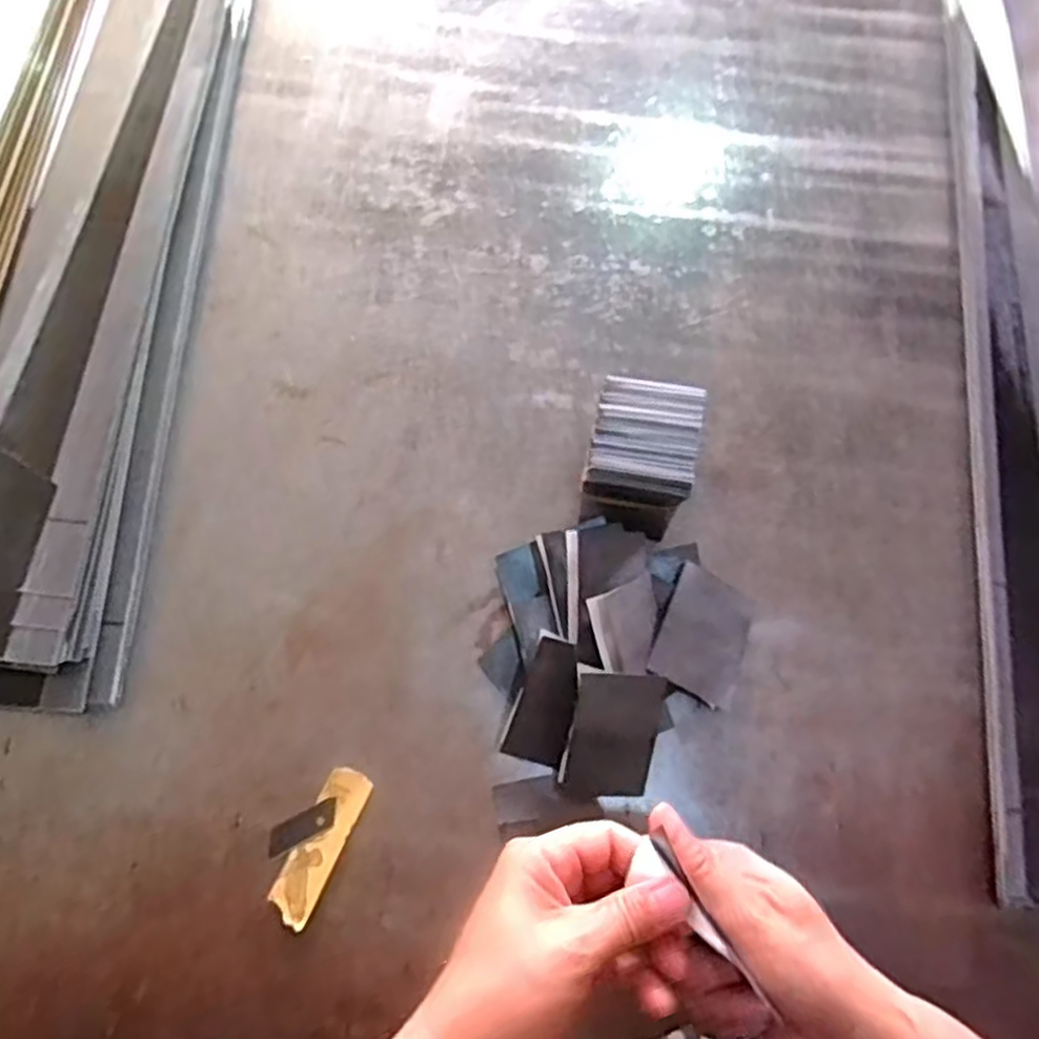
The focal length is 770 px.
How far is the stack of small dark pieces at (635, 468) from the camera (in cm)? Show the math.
Edges: (660, 382), (627, 529)
True span ≈ 10.4 cm
Apparent span = √((660 - 627)² + (529 - 382)²) = 151 px
Distance = focal length × true span / apparent span = 770 × 10.4 / 151 = 53.0 cm
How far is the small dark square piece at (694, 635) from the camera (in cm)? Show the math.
Edges: (724, 582), (684, 691)
True span ≈ 7.9 cm
Apparent span = √((724 - 684)² + (691 - 582)²) = 116 px
Distance = focal length × true span / apparent span = 770 × 7.9 / 116 = 52.4 cm
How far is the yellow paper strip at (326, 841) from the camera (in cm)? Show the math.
Edges: (360, 771), (285, 927)
True span ≈ 10.8 cm
Apparent span = √((360 - 285)² + (927 - 771)²) = 173 px
Distance = focal length × true span / apparent span = 770 × 10.8 / 173 = 48.1 cm
